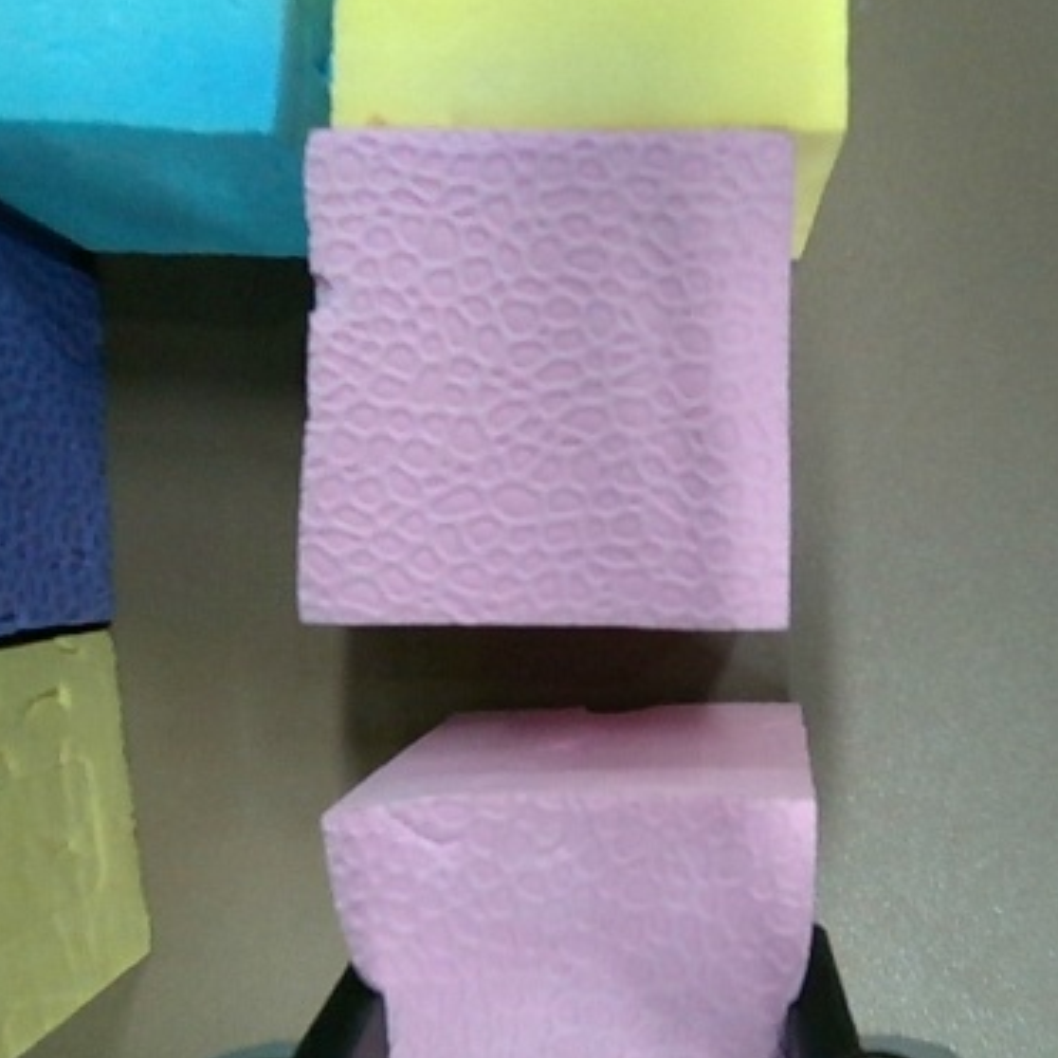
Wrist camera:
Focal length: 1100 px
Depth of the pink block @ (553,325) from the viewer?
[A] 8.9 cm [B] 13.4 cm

[B]

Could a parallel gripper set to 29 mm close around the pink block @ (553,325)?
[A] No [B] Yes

[A]

